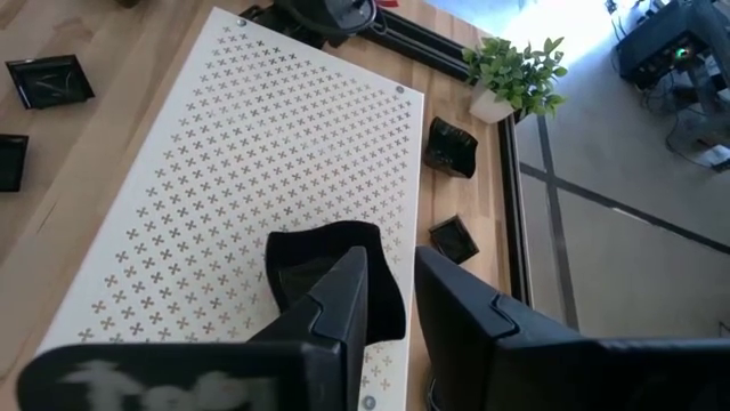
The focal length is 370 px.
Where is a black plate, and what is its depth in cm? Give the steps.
Pixel: (49, 79)
Opposite edges: (47, 58), (53, 105)
Size in pixels = sqrt((53 - 47)**2 + (105 - 58)**2) = 47 px
Physical size ~ 5.3 cm
Depth = focal length * physical size / size in pixels = 370 * 5.3 / 47 = 41.7 cm
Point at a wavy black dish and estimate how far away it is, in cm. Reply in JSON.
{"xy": [302, 251], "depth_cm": 25.5}
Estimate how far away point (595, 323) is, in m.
1.79
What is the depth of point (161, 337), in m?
0.23
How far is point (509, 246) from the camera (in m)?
0.58
